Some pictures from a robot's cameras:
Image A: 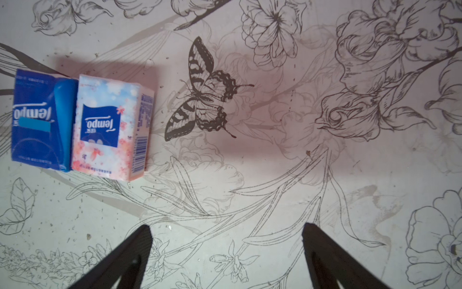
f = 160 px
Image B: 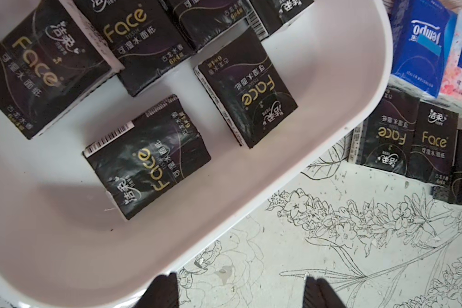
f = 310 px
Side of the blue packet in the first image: left.
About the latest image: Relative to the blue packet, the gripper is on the left.
